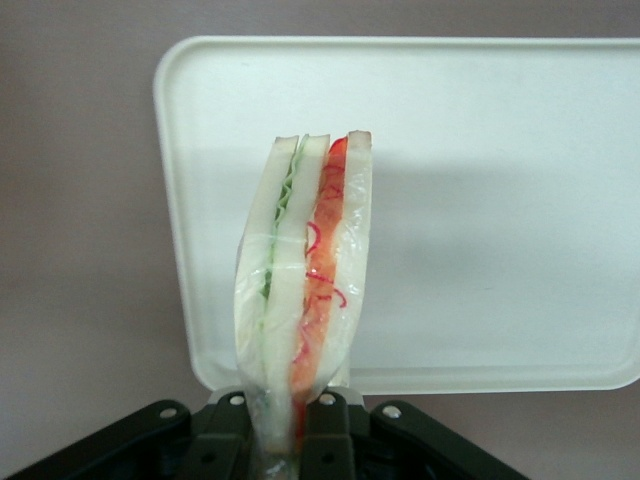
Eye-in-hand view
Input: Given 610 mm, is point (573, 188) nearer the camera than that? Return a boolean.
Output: True
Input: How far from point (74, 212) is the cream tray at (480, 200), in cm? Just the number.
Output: 29.2
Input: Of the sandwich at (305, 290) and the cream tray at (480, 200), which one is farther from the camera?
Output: cream tray
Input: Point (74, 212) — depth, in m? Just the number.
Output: 0.277
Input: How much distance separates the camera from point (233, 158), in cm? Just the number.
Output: 26.5
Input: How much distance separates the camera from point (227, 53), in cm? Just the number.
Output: 24.3
